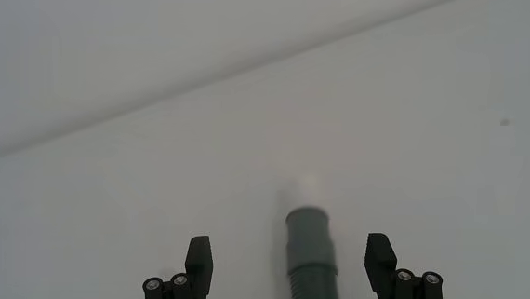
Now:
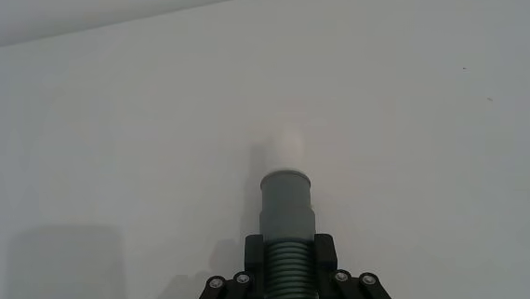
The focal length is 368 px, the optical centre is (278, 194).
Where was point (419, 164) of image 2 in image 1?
[425, 167]
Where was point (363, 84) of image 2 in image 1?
[364, 106]
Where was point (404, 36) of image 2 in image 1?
[396, 61]
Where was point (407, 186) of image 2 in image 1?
[417, 188]
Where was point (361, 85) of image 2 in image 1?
[363, 107]
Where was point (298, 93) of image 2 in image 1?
[308, 121]
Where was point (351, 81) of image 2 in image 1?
[353, 105]
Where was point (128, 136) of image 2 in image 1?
[165, 176]
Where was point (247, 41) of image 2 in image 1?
[258, 84]
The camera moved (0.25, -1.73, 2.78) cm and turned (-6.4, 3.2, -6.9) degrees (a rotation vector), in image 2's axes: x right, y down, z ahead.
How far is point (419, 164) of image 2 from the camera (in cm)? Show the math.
In image 1: (425, 167)
Lens distortion: small
Without the rotation = (425, 167) rotated by (6.4, -3.2, 6.9) degrees = (408, 143)
Shift in y = 143 - 164 = -21 px
Pixels from centre = 143 - 194 = -51 px
Depth = (focal length × move down - pixels from centre × move ahead) / shift = (368 × (-1.73) - (-51) × 2.78) / (-21) = (-636.64 - (-141.78)) / (-21) = -494.86 / (-21) = 23.6 cm
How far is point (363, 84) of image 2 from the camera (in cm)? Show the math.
In image 1: (364, 106)
Lens distortion: small
Without the rotation = (364, 106) rotated by (6.4, -3.2, 6.9) degrees = (358, 73)
Shift in y = 73 - 84 = -11 px
Pixels from centre = 73 - 194 = -121 px
Depth = (focal length × move down - pixels from centre × move ahead) / shift = (368 × (-1.73) - (-121) × 2.78) / (-11) = (-636.64 - (-336.38)) / (-11) = -300.26 / (-11) = 27.3 cm
